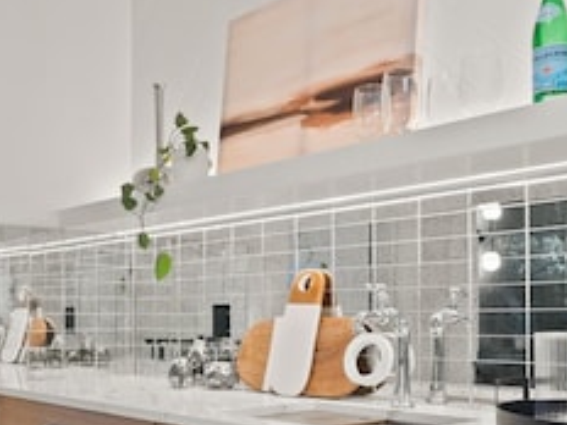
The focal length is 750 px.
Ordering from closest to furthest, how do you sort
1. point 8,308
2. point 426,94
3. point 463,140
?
1. point 463,140
2. point 426,94
3. point 8,308

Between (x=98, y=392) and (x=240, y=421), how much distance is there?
0.72 meters

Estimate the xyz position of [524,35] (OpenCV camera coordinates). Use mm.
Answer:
(598, -437, 2143)

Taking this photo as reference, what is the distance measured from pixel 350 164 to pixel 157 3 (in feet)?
5.06

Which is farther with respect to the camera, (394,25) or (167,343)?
(167,343)

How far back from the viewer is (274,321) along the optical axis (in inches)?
96.1

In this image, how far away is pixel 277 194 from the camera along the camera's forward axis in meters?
2.36

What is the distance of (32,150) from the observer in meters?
2.84

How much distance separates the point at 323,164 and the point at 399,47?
0.45 m

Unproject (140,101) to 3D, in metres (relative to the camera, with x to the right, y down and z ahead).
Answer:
(-0.62, -0.46, 3.24)

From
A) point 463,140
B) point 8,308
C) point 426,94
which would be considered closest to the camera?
point 463,140

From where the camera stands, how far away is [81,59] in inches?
122

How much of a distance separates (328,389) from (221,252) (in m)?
0.74

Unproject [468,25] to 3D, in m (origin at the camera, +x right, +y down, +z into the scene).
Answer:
(0.48, -0.49, 2.26)

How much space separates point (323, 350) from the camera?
7.47ft

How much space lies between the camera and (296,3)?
269 cm

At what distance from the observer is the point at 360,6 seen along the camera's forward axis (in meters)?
2.49

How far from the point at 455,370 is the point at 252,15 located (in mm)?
1473

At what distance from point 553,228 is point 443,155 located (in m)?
0.34

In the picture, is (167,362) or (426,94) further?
(167,362)

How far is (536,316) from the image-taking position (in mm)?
1969

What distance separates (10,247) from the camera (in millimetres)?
2768

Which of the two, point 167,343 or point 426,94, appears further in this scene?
point 167,343
